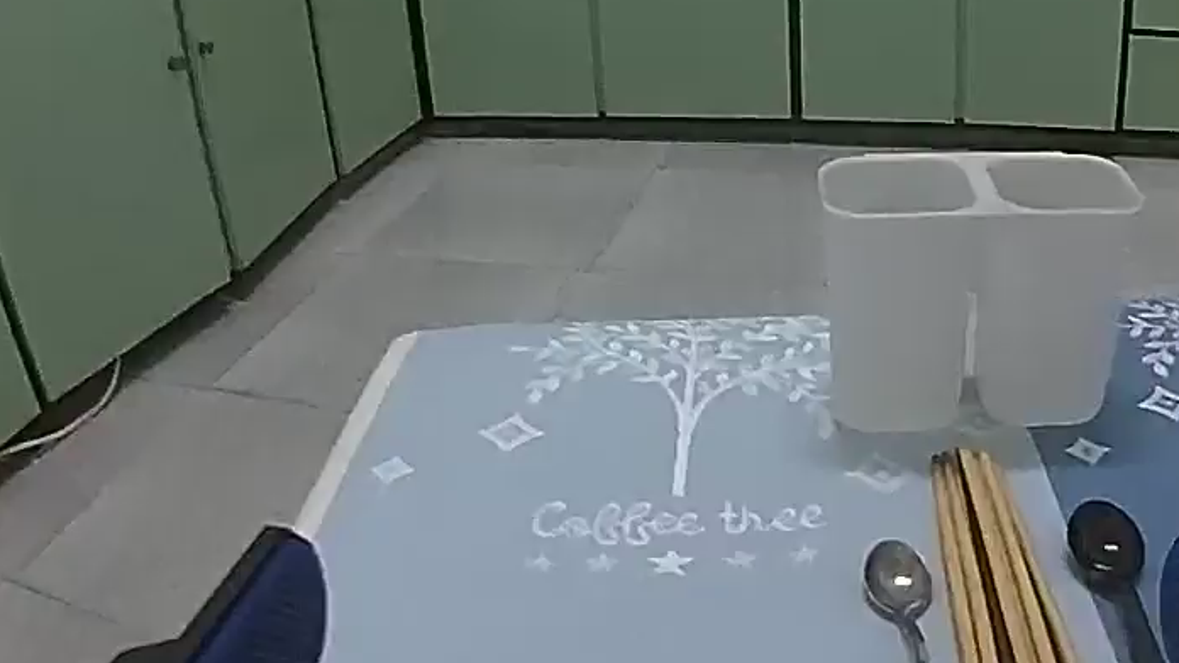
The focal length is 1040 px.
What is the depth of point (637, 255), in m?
1.883
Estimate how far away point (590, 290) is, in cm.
176.6
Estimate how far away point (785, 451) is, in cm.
50.1
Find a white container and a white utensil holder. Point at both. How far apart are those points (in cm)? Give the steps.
White container: at (907, 231), depth: about 45.6 cm
White utensil holder: at (1010, 246), depth: about 46.2 cm
Gap across the image: about 5.0 cm
Depth gap = 46.2 - 45.6 = 0.6 cm
Distance = sqrt(gap across the image^2 + depth gap^2) = sqrt(5.0^2 + 0.6^2) = 5.0 cm
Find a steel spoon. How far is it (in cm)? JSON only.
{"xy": [896, 582], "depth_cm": 40.4}
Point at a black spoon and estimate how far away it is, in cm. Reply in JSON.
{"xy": [1103, 536], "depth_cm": 41.1}
